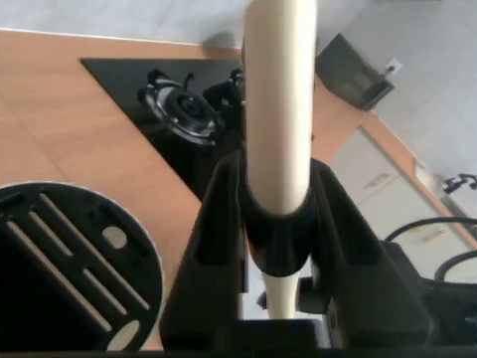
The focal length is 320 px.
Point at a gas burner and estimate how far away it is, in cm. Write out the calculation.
Location: (181, 108)
Opposite edges: (149, 72), (215, 134)
Span in pixels = √((215 − 149)² + (134 − 72)²) = 91 px
Physical span ≈ 19.1 cm
Distance = focal length × physical span ÷ span in pixels = 320 × 19.1 ÷ 91 = 67.2 cm
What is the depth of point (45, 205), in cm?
22.3
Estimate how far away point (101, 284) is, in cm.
21.4
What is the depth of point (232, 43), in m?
1.036
